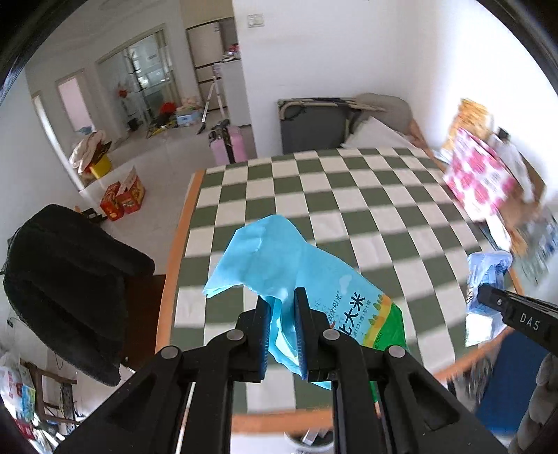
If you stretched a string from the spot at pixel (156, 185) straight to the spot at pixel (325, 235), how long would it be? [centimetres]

214.5 centimetres

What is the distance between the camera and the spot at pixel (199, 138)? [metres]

2.576 metres

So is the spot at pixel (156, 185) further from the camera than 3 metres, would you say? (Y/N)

N

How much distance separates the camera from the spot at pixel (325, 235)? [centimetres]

46.8 centimetres

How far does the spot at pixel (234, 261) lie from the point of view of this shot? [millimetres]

121 millimetres

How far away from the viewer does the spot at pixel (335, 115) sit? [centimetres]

112.1 centimetres

